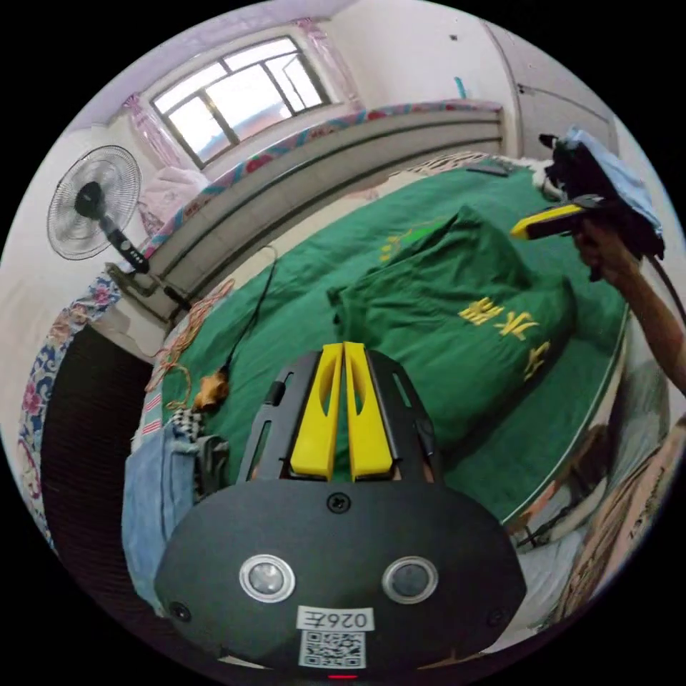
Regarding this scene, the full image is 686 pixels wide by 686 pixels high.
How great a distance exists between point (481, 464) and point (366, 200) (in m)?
0.797

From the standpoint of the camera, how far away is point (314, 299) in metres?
0.433

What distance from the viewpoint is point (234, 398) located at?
1.277 ft

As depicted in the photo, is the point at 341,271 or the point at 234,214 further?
the point at 234,214

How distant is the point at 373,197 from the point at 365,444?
31.10 inches

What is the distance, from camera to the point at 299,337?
1.275 feet

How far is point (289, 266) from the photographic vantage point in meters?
0.515

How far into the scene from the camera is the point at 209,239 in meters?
0.918

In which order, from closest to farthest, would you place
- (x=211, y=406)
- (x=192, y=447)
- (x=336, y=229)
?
(x=192, y=447) < (x=211, y=406) < (x=336, y=229)

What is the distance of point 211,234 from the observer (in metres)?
0.902

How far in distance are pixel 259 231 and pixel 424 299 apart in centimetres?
119.0

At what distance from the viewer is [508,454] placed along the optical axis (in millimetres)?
172

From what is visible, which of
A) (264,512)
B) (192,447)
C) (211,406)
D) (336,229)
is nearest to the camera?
(264,512)

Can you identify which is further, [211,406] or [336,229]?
[336,229]

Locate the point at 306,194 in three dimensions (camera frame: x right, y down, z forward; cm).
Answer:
(-24.5, -94.8, 99.6)

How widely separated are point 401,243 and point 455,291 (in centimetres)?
22.3

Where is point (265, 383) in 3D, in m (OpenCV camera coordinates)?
(-0.158, 0.065, 0.367)

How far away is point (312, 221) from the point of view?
66.6cm

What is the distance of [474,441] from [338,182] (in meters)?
1.434

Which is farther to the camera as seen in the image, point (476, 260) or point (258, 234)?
point (258, 234)

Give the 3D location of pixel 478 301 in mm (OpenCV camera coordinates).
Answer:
(201, -74, 264)

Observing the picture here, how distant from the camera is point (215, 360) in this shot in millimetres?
468

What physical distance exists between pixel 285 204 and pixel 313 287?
942 millimetres
